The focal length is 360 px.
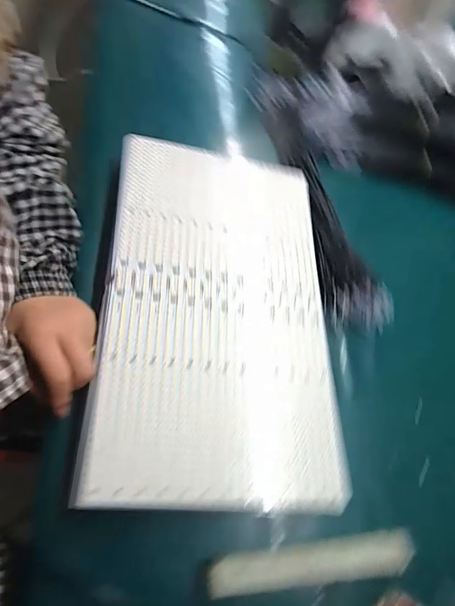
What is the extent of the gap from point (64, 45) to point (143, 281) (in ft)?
1.96

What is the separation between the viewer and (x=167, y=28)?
27.54 inches

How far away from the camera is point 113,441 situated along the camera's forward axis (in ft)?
0.94

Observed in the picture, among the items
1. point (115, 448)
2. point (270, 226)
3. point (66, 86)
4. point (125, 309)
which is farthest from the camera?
point (66, 86)

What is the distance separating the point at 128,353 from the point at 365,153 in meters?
0.52

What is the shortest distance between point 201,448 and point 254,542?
0.11 meters

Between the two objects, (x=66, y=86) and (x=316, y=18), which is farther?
(x=66, y=86)

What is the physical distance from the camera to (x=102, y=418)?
0.972 ft

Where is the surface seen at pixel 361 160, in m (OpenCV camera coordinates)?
(0.211, -0.216, 0.629)

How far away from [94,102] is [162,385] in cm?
67.9

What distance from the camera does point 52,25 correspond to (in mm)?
704

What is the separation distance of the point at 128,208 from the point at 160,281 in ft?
0.33

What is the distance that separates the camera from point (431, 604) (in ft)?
1.04

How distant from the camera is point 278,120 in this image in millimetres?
635

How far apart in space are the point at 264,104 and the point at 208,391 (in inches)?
20.37

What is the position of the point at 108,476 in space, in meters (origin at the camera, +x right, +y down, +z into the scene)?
(-0.099, 0.145, 0.272)

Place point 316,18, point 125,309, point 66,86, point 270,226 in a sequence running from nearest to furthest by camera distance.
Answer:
point 125,309
point 270,226
point 316,18
point 66,86

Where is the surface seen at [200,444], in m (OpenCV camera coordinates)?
(-0.026, 0.131, 0.306)

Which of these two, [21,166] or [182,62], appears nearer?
[21,166]

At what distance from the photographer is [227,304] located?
39.2cm

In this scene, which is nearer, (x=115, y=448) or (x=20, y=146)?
(x=115, y=448)

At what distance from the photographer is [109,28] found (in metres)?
0.70

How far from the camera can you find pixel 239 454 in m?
0.31
